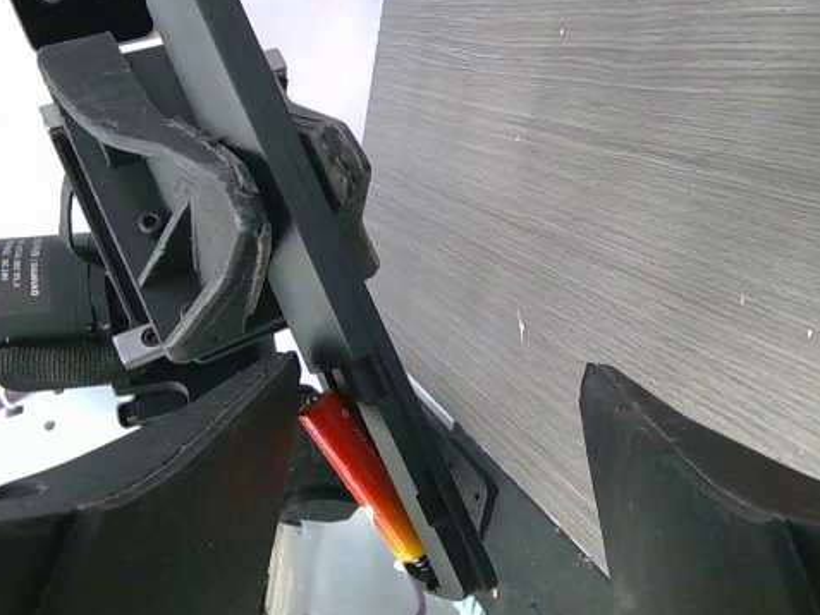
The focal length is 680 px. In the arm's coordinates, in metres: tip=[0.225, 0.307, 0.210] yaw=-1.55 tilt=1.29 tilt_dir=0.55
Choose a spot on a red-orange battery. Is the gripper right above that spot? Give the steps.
Red-orange battery: pixel (360, 473)
Spot straight below the gripper: (438, 372)
Error right in the image: about -0.009 m
Error up in the image: about -0.023 m
Image right, in the arm's axes = (cos(yaw), sin(yaw)) = (cos(-1.55), sin(-1.55)) = (0.021, -1.000)
Image up, in the arm's axes = (-sin(yaw), cos(yaw)) = (1.000, 0.021)
Move = error right * image right + error up * image up = -0.009 * (0.021, -1.000) + (-0.023) * (1.000, 0.021) = (-0.023, 0.009) m
Goal = tip + move = (0.225, 0.307) + (-0.023, 0.009) = (0.202, 0.316) m
Length of the move = sqrt((-0.023)^2 + 0.009^2) = 0.025 m
Lined up (within 0.02 m)? 0.025 >= 0.02, so no
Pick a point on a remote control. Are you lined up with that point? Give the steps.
Remote control: pixel (286, 224)
Spot straight below the gripper: (438, 372)
Error right in the image: about 0.001 m
Error up in the image: about 0.029 m
Image right, in the arm's axes = (cos(yaw), sin(yaw)) = (cos(-1.55), sin(-1.55)) = (0.021, -1.000)
Image up, in the arm's axes = (-sin(yaw), cos(yaw)) = (1.000, 0.021)
Move = error right * image right + error up * image up = 0.001 * (0.021, -1.000) + 0.029 * (1.000, 0.021) = (0.029, 0.000) m
Goal = tip + move = (0.225, 0.307) + (0.029, 0.000) = (0.254, 0.307) m
Length of the move = sqrt(0.029^2 + 0.000^2) = 0.029 m
Lined up (within 0.02 m)? 0.029 >= 0.02, so no
